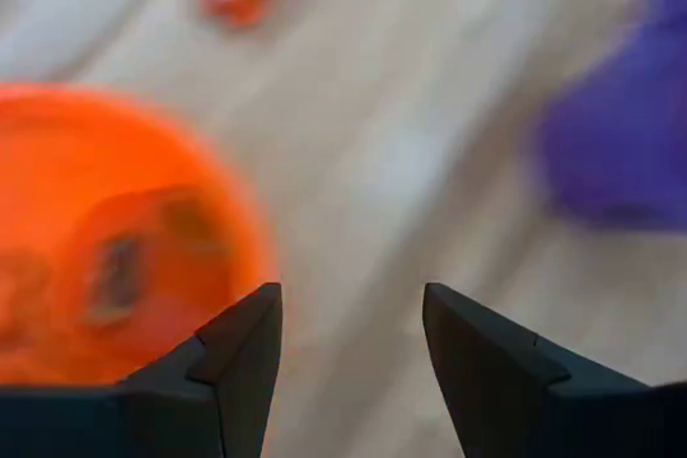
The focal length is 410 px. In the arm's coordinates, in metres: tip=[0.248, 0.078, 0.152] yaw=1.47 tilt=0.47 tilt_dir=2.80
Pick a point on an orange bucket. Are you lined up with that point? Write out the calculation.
Orange bucket: pixel (52, 216)
Spot straight below the gripper: (306, 288)
Gap right in the image ~ -0.142 m
Gap up in the image ~ 0.039 m
Image right, in the arm's axes = (cos(yaw), sin(yaw)) = (cos(1.47), sin(1.47)) = (0.101, 0.995)
Image up, in the arm's axes = (-sin(yaw), cos(yaw)) = (-0.995, 0.101)
Move = gap right * image right + gap up * image up = -0.142 * (0.101, 0.995) + 0.039 * (-0.995, 0.101) = (-0.053, -0.137) m
Goal = tip + move = (0.248, 0.078) + (-0.053, -0.137) = (0.195, -0.059) m
Length of the move = sqrt((-0.053)**2 + (-0.137)**2) = 0.147 m
Lined up (within 0.02 m)? 0.147 >= 0.02, so no
